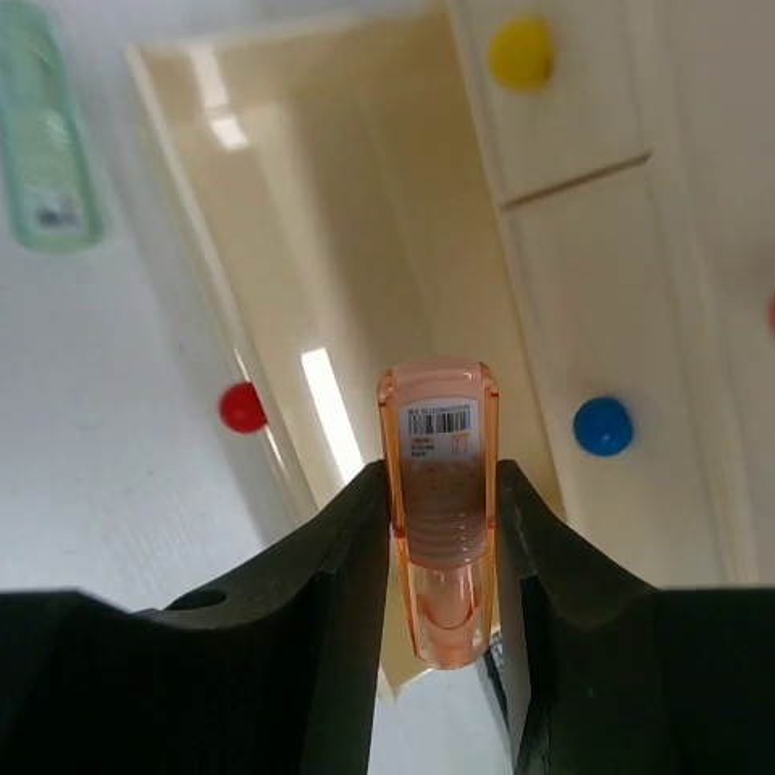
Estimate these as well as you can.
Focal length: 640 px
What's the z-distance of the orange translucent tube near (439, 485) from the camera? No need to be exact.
135 mm.
